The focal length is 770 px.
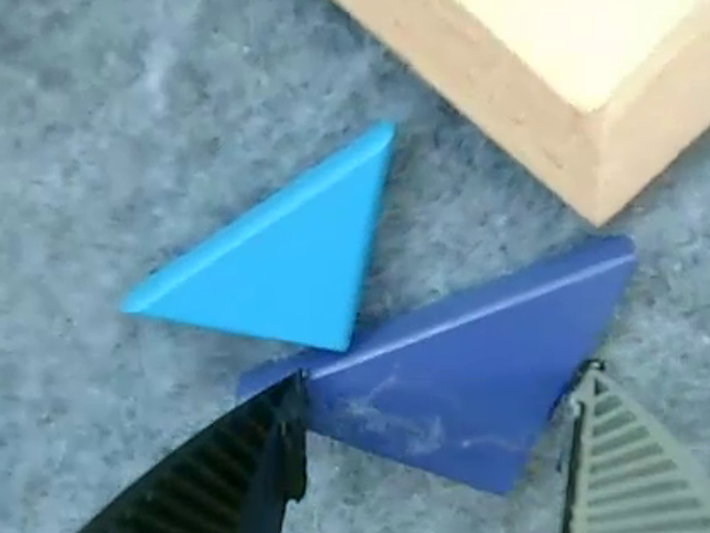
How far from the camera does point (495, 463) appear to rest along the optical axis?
0.124m

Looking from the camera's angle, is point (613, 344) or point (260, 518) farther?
point (613, 344)

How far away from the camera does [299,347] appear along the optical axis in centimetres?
12.3

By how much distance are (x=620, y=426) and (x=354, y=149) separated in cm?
5.2

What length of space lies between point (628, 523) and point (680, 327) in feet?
0.149

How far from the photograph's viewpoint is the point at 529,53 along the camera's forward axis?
10.4 centimetres

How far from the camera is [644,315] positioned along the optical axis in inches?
4.82

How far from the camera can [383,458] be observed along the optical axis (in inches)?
5.24

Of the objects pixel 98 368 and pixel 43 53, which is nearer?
pixel 43 53

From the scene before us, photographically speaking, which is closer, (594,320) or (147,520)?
(147,520)

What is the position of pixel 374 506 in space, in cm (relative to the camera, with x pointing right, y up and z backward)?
(0.4, -4.3, -13.7)

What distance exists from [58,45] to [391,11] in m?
0.044

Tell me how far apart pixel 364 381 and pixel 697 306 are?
0.054 m

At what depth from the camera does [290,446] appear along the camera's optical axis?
4.44 inches

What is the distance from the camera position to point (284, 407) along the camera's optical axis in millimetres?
113

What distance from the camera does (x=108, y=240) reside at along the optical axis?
11.4 cm

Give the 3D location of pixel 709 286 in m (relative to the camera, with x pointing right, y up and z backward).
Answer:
(0.055, -0.003, -0.121)

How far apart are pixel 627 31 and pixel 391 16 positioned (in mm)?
32

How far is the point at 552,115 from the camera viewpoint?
0.102 meters

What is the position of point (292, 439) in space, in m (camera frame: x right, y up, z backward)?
(-0.009, -0.026, -0.113)

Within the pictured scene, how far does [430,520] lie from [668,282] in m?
0.059
